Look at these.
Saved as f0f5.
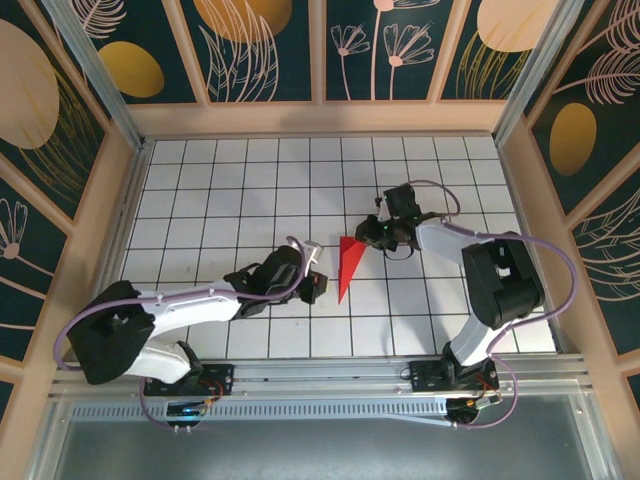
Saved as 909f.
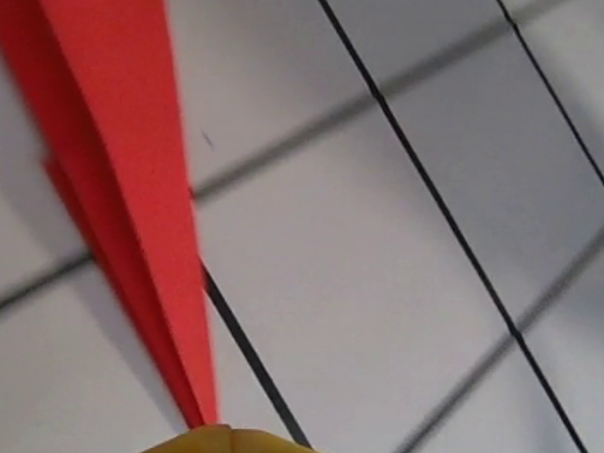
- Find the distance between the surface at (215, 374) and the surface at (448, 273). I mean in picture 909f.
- 10.1 centimeters
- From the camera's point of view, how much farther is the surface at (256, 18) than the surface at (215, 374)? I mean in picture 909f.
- 4.2 centimeters
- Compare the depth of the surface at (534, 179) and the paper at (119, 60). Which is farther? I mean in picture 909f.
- the surface at (534, 179)
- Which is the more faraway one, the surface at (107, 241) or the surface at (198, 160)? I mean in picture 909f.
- the surface at (198, 160)
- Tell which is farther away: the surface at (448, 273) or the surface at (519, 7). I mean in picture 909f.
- the surface at (519, 7)
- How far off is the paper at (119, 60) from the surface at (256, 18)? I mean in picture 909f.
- 6.0 centimeters
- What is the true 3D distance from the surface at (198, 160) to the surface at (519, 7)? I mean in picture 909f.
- 19.3 centimeters
